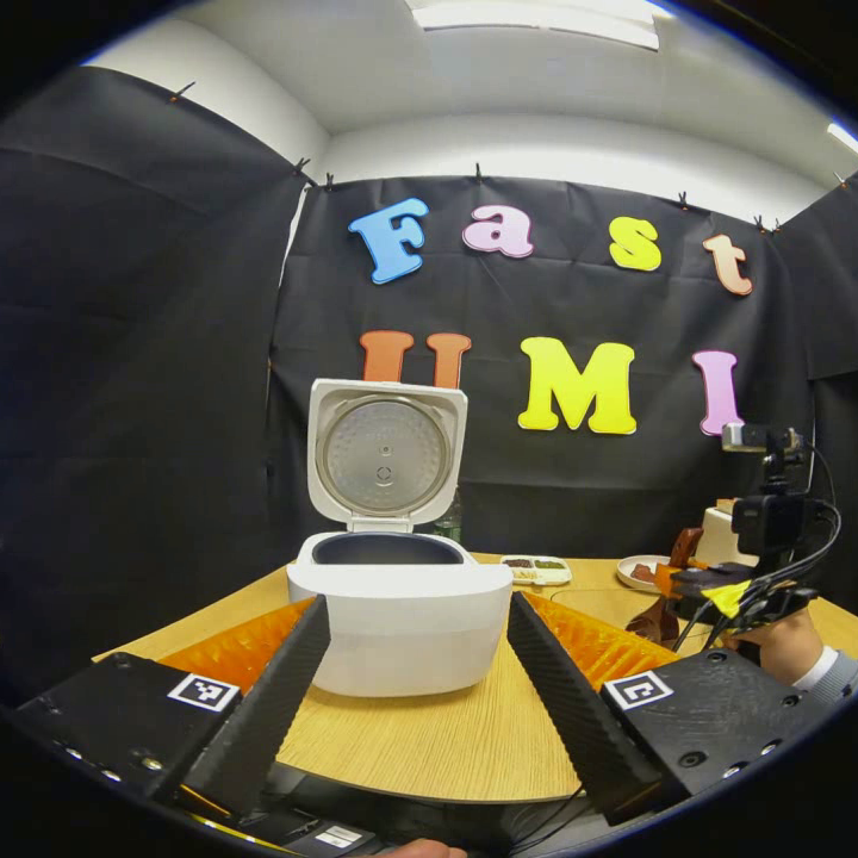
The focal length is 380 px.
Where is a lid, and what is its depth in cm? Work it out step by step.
Pixel: (387, 424)
Opposite edges: (307, 453), (458, 461)
Size in the image = sqrt((458 - 307)^2 + (461 - 453)^2) = 151 px
Actual size ≈ 22.0 cm
Distance = focal length * actual size / size in the image = 380 * 22.0 / 151 = 55.4 cm
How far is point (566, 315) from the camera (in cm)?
107.4
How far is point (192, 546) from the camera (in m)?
0.827
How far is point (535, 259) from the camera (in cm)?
108.6
